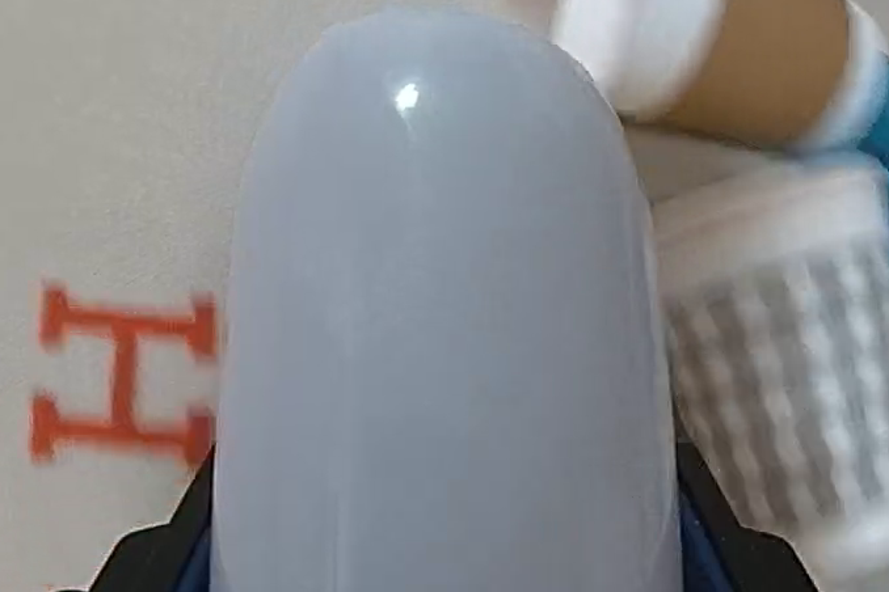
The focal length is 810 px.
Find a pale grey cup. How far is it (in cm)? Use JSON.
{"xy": [441, 417], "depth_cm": 8.1}
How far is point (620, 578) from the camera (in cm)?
8.1
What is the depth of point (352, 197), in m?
0.088
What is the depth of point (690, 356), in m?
0.172
